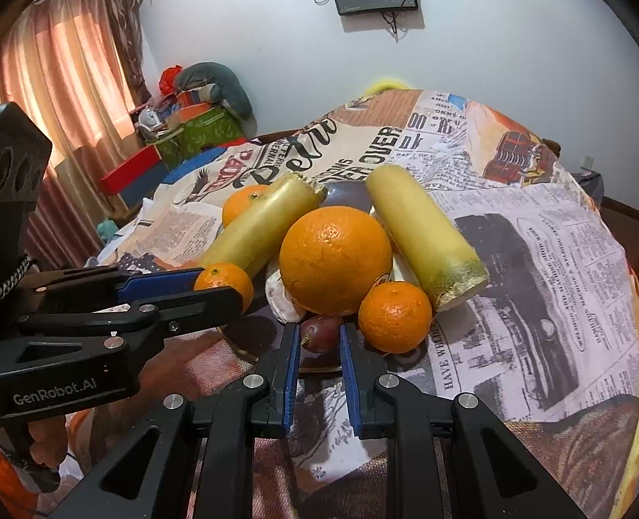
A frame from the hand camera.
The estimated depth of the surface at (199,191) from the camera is 37.3 centimetres.
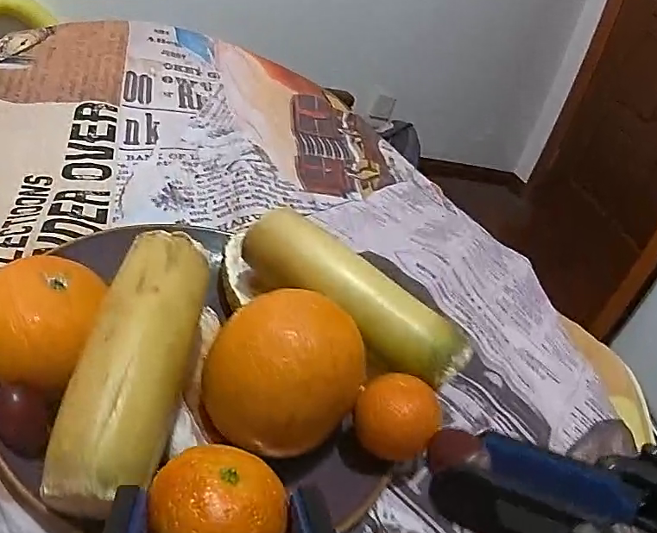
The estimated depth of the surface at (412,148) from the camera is 164.2 centimetres.
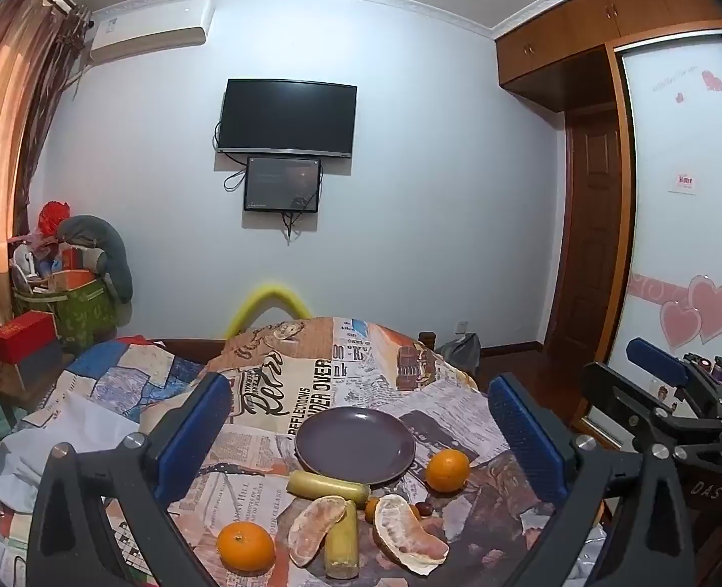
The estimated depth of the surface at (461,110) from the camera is 169.8 centimetres.
